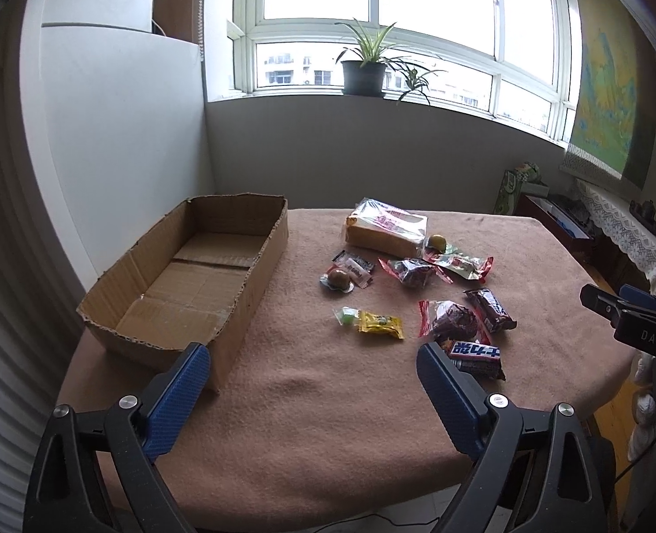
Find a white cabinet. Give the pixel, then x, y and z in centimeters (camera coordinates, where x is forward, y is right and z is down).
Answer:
[120,152], at (31.5, -33.2, -18.7)

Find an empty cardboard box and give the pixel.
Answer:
[257,293]

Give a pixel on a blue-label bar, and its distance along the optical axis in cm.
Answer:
(477, 355), 21.7 cm

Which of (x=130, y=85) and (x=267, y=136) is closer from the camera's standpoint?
(x=130, y=85)

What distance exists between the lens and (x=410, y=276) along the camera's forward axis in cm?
30.1

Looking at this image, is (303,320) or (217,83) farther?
(217,83)

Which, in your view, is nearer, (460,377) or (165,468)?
(460,377)

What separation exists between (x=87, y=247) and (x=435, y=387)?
403 millimetres

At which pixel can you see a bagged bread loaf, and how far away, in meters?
(387,229), 0.354 meters

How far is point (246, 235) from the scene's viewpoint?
0.391 m

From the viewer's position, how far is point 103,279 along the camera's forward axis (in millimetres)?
216

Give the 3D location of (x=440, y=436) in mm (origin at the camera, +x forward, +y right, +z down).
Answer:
(175, 93, 137)

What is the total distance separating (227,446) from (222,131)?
0.834 metres

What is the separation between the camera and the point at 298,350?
0.795ft

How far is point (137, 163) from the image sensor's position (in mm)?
371

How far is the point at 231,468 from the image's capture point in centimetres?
14.8

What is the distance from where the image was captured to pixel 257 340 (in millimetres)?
248

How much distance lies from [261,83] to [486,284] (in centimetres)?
153.7

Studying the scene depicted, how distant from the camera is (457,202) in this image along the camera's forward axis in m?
0.967

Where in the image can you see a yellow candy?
[380,324]

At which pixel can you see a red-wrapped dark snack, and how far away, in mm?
[451,320], 240 mm

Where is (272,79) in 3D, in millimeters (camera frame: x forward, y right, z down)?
(1255, -301, -1064)
